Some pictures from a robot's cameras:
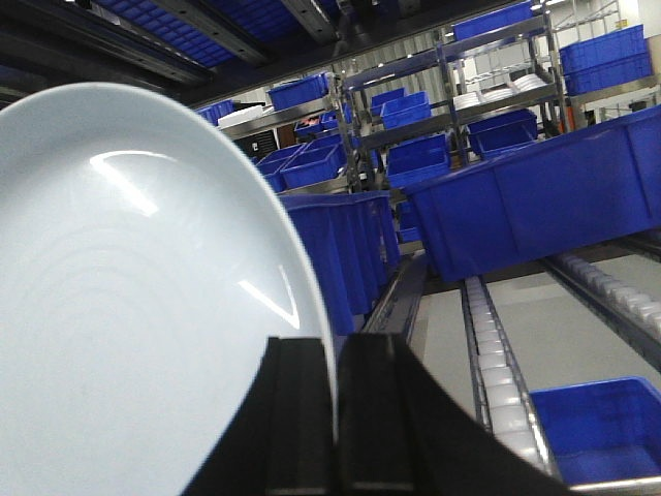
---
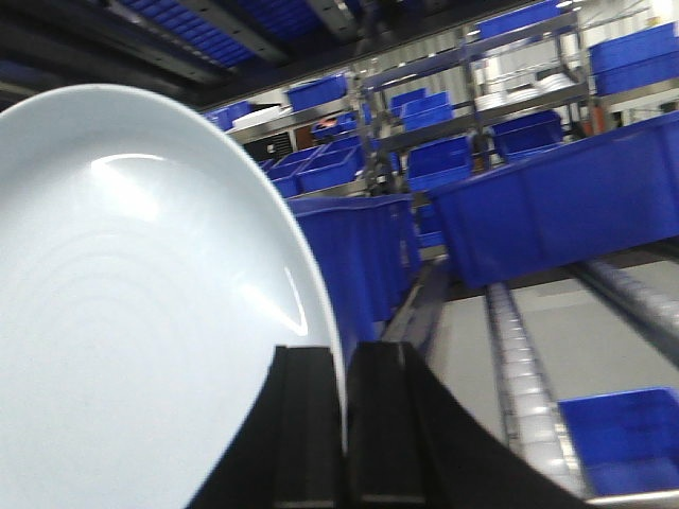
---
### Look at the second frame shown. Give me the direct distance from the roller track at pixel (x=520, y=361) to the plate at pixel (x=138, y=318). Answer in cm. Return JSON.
{"result_cm": 39.9}

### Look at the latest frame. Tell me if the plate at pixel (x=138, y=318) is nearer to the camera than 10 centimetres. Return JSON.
{"result": false}

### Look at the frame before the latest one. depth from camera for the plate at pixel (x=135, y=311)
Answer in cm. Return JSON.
{"result_cm": 16.4}

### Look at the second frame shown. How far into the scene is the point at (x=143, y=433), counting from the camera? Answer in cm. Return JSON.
{"result_cm": 16.4}

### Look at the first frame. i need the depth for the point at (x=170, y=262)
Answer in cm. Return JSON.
{"result_cm": 16.1}

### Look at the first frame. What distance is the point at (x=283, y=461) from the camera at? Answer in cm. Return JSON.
{"result_cm": 7.4}

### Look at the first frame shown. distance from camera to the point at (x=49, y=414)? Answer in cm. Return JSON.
{"result_cm": 16.9}

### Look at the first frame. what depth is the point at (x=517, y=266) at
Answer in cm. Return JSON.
{"result_cm": 84.2}

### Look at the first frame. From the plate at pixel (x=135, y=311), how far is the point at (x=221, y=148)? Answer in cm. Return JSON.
{"result_cm": 5.9}

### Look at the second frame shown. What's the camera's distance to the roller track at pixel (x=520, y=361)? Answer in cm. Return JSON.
{"result_cm": 48.1}

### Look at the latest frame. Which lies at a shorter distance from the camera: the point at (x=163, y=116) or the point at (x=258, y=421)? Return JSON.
{"result": "point at (x=258, y=421)"}

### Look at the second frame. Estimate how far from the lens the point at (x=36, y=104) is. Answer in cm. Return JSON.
{"result_cm": 17.5}

